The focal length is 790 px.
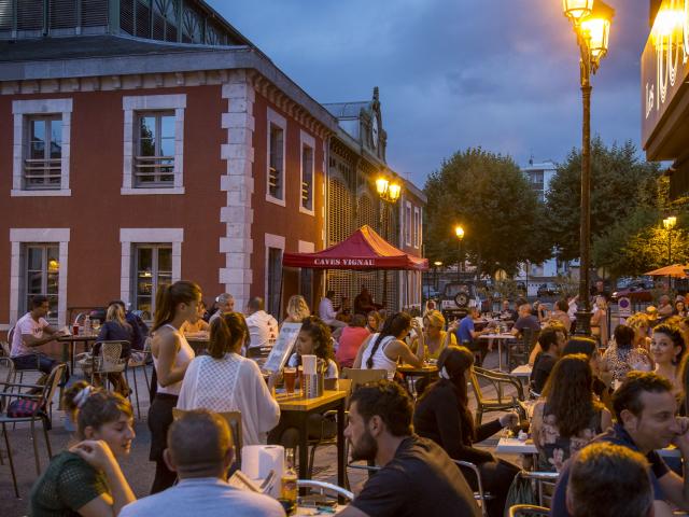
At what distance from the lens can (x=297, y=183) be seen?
20.6 meters

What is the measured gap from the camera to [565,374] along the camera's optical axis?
4801 mm

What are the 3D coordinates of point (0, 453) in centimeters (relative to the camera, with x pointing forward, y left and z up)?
(772, 336, -191)

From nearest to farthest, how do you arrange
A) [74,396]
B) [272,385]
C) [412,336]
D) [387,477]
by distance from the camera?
[387,477] < [74,396] < [272,385] < [412,336]

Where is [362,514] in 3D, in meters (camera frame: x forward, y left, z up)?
(3.01, -0.07, -0.98)

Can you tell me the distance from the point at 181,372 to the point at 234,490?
9.40 ft

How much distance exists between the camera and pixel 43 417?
23.4 ft

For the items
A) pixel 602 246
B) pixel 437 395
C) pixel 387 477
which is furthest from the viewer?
pixel 602 246

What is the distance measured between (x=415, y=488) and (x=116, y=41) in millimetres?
18690

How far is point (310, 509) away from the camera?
3.84 m

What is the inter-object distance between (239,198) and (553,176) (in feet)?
121

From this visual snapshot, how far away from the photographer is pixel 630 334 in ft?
28.5

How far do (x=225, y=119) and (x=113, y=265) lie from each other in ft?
13.1

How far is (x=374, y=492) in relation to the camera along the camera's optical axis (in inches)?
120

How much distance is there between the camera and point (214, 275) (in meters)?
16.7

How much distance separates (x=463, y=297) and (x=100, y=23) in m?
16.0

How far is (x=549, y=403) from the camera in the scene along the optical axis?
15.9ft

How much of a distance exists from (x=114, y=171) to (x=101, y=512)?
1480cm

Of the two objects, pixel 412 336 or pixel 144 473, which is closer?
pixel 144 473

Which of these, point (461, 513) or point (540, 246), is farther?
point (540, 246)

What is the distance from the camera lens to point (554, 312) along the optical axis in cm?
1569

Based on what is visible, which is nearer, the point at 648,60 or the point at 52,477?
the point at 52,477

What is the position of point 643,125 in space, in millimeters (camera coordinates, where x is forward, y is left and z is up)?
(8164, -3089, 1375)
